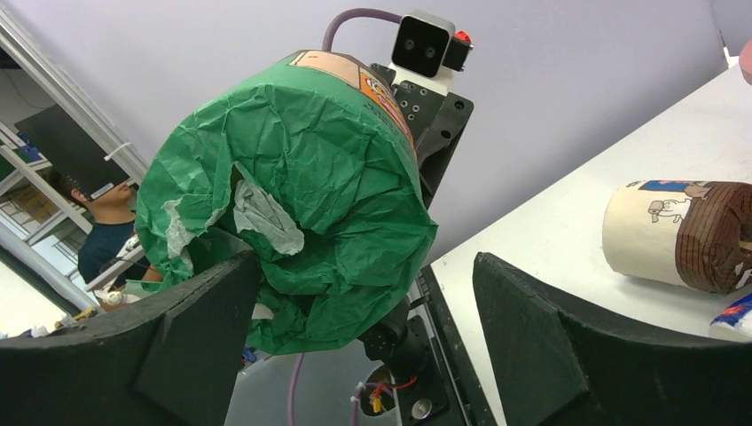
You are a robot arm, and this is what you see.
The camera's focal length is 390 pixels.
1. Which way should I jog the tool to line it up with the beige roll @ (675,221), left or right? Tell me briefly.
To grasp the beige roll @ (675,221), the jaws have to slide right.
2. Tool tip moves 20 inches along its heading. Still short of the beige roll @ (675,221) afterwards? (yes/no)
no
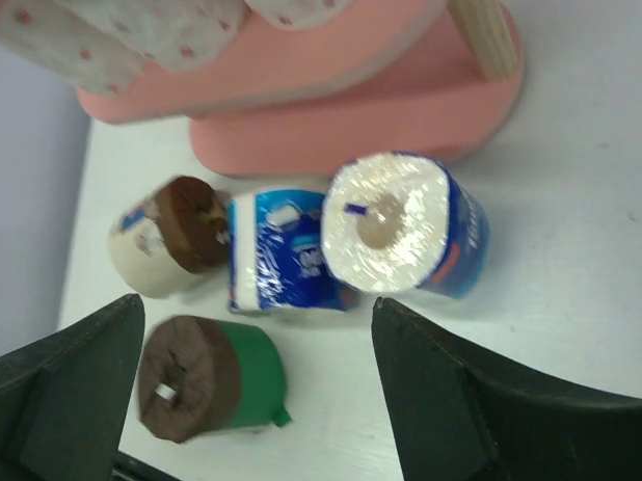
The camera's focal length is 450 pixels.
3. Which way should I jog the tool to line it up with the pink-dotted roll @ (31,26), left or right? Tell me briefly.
To grasp the pink-dotted roll @ (31,26), the jaws have to slide left.
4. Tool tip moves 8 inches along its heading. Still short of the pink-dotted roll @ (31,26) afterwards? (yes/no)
yes
